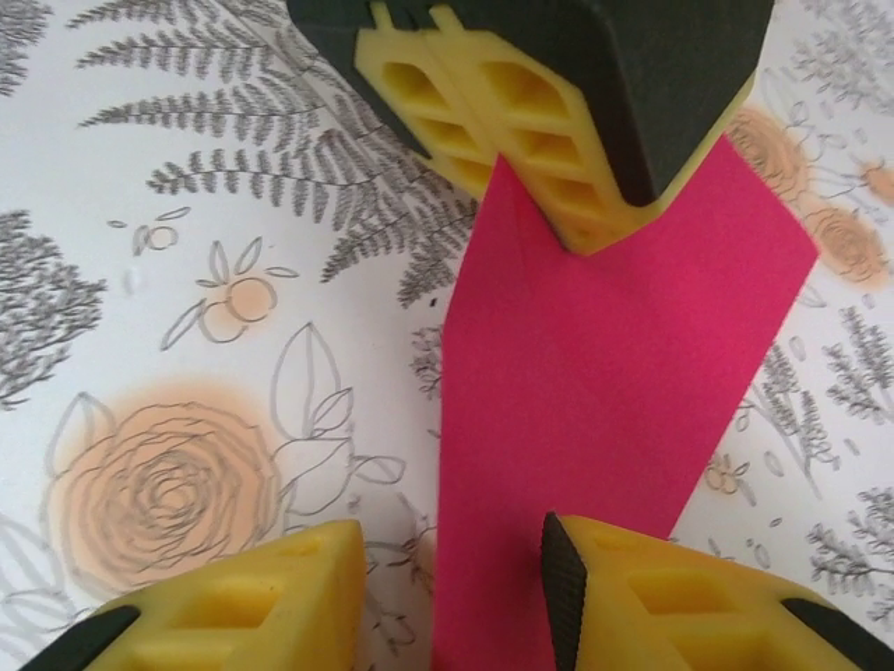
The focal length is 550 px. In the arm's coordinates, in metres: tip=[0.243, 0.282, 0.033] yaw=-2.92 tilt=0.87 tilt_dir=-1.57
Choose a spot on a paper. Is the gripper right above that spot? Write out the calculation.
Paper: at (599, 365)
Where the gripper would land: (442, 545)
Offset right in the picture ≈ 0.037 m
Offset up in the picture ≈ 0.039 m
Picture right, in the arm's axes = (cos(yaw), sin(yaw)) = (cos(-2.92), sin(-2.92)) = (-0.976, -0.220)
Picture up, in the arm's axes = (-sin(yaw), cos(yaw)) = (0.220, -0.976)
Move = offset right × picture right + offset up × picture up = 0.037 × (-0.976, -0.220) + 0.039 × (0.220, -0.976) = (-0.028, -0.046) m
Goal = tip + move = (0.243, 0.282) + (-0.028, -0.046) = (0.215, 0.236) m
Distance to move = √((-0.028)² + (-0.046)²) = 0.054 m
Lined up (within 0.02 m)? 0.054 ≥ 0.02, so no
